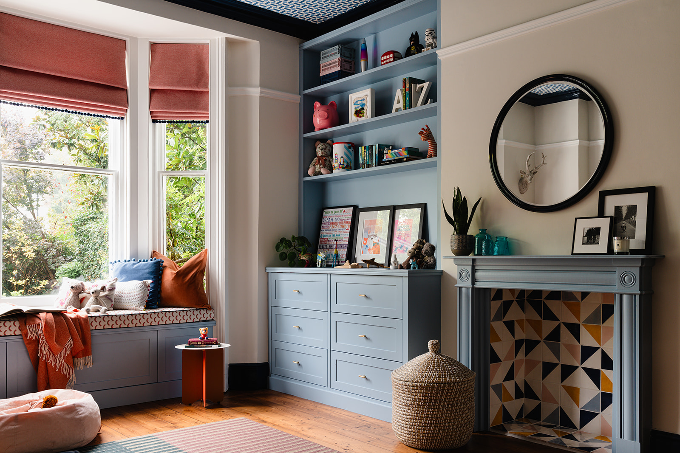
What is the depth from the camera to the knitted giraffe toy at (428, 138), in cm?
365.4
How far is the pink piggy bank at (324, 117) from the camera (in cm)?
433.6
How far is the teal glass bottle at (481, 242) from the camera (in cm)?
313.1
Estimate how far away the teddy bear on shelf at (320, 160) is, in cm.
444.9
